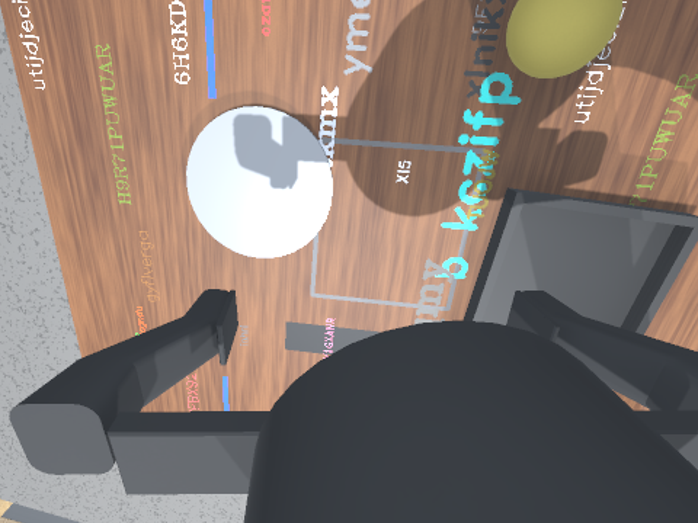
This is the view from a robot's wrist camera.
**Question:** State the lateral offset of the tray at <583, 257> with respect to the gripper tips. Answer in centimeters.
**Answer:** 13.1cm to the right.

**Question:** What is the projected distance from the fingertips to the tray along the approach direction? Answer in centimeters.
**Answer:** 8.0cm.

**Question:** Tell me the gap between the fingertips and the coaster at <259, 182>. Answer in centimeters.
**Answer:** 11.7cm.

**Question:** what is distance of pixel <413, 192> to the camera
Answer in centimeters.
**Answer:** 20.6cm.

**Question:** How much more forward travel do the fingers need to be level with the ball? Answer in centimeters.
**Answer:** 5.5cm.

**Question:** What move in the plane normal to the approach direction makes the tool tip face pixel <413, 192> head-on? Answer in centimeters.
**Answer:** 3.7cm to the right, then 1.9cm up.

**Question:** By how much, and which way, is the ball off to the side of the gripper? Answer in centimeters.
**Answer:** 7.4cm to the right.

